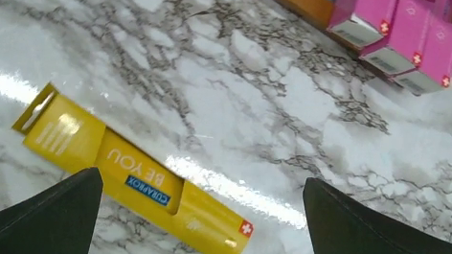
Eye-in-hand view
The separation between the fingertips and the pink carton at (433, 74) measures 25.8 centimetres.
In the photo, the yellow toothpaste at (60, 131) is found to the left of the gripper.
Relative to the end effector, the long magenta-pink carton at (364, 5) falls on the right.
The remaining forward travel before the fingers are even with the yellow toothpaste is 6.5 centimetres.
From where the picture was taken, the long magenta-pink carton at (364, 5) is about 28.4 centimetres away.
